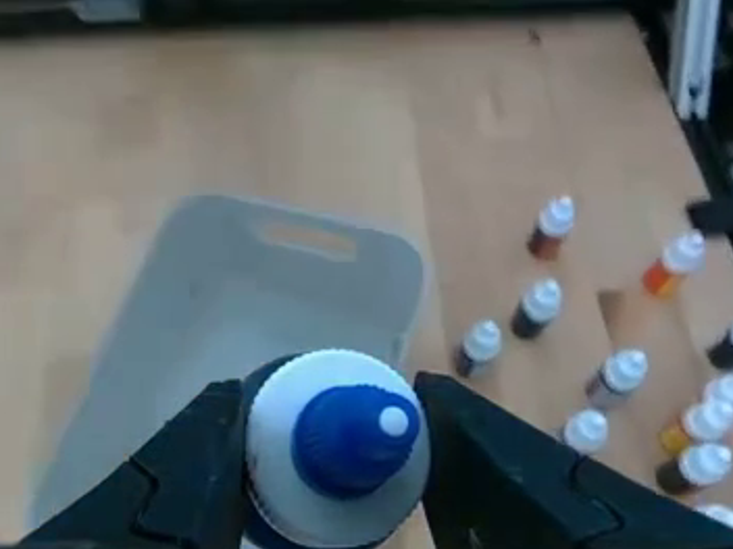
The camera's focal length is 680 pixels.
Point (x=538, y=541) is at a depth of 70 millimeters.
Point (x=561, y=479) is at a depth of 74 millimeters.
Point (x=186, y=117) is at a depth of 474 millimeters.
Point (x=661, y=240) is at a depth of 450 millimeters.
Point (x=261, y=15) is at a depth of 526 millimeters.
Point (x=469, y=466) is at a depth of 84 millimeters.
